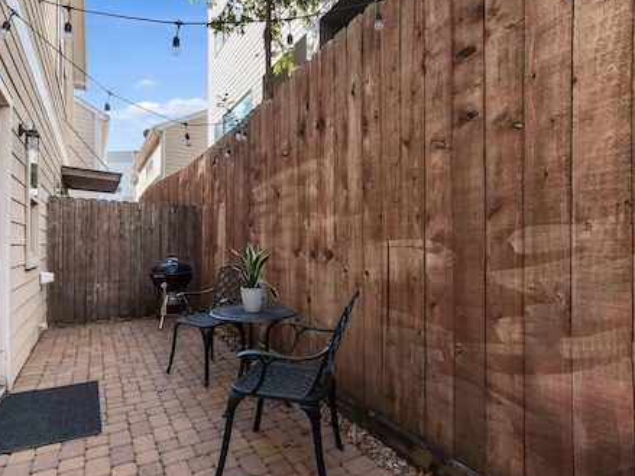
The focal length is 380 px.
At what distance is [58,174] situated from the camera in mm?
6109

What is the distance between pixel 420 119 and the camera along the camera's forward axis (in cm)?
214

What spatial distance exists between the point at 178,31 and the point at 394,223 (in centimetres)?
313

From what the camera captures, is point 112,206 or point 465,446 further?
point 112,206

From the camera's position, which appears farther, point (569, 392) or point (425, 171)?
point (425, 171)

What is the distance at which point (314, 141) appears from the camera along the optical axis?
3068 millimetres

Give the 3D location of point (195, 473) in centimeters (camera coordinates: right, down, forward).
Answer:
(-66, 126, 195)

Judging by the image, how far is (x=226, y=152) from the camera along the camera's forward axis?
491cm

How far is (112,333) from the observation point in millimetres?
4686

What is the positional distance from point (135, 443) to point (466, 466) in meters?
1.86

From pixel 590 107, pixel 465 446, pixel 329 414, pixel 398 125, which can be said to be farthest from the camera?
pixel 329 414

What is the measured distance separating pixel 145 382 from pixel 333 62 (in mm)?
2997

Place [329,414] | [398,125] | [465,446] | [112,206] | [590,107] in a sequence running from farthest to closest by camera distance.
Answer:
1. [112,206]
2. [329,414]
3. [398,125]
4. [465,446]
5. [590,107]

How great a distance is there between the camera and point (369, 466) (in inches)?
83.3

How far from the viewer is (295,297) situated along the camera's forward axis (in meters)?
3.30

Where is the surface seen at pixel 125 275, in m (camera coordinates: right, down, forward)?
(-2.98, 0.58, 5.60)

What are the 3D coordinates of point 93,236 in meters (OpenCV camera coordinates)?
(-3.35, -0.02, 5.37)

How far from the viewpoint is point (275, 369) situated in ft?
7.60

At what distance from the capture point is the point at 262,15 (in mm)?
5574

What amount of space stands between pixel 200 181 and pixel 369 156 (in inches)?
167

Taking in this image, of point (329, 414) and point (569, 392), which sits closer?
point (569, 392)

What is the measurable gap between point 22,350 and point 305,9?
559 cm

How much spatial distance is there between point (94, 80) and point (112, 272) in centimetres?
333
